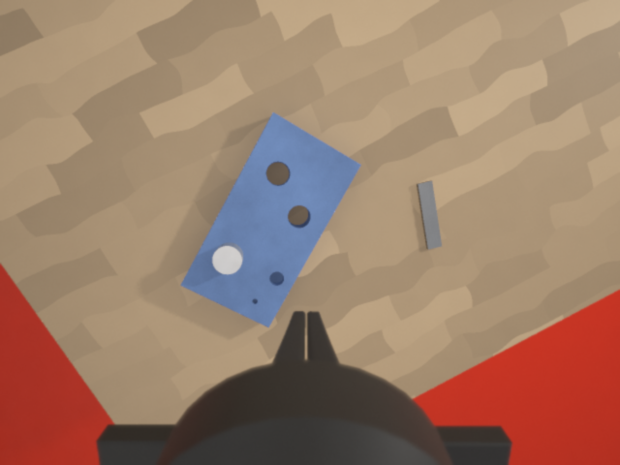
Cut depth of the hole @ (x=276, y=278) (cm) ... 0.9
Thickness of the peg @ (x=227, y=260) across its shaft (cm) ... 2.4
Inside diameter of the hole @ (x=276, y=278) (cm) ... 1.3
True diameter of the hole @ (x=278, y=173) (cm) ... 2.0
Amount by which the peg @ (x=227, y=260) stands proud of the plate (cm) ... 1.6
